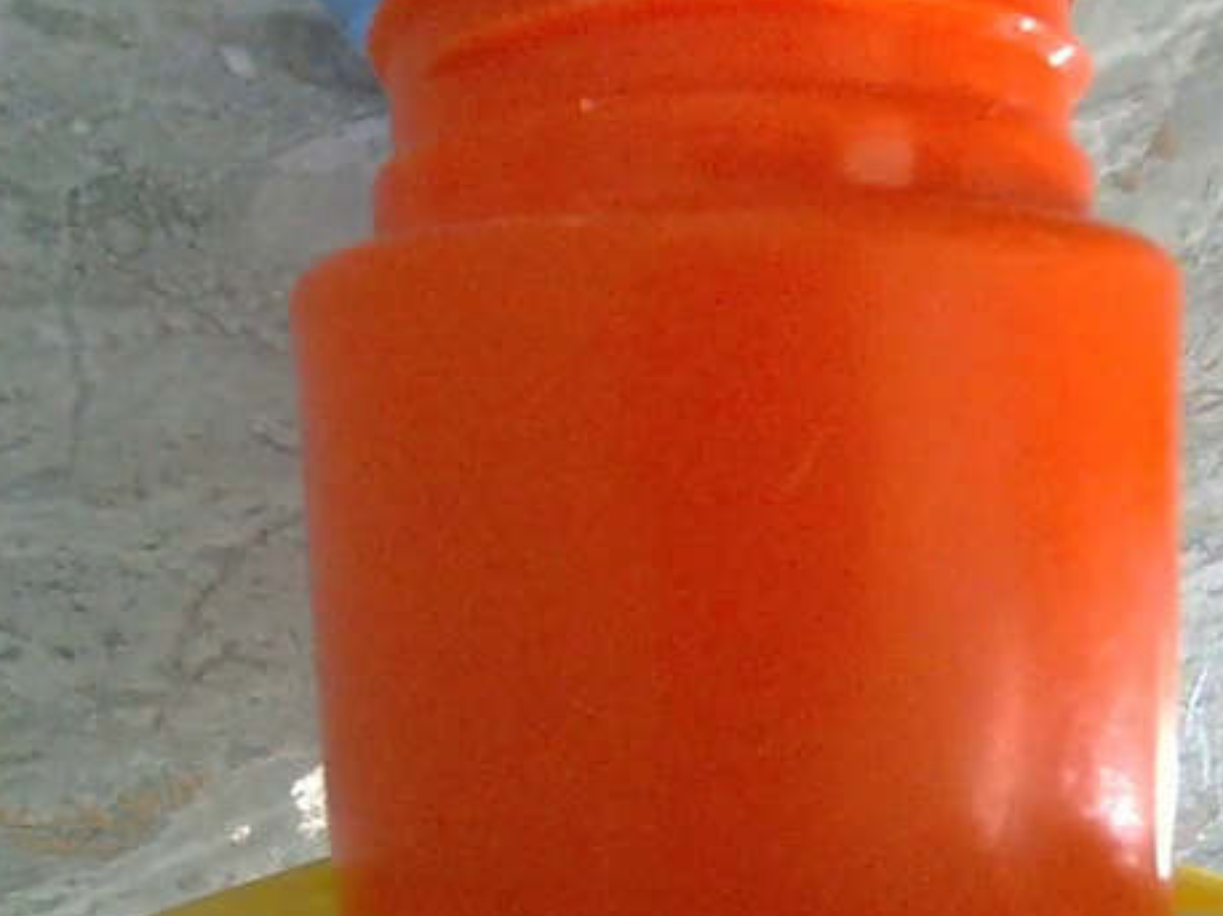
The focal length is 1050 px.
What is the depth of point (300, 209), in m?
0.101
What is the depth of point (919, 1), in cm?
5.5
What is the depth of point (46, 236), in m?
0.093
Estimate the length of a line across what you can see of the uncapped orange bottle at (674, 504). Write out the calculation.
True size ≈ 5.1 cm
Endpoints: (308, 504), (1178, 504)
Size in the image = 1178 - 308 = 870 px
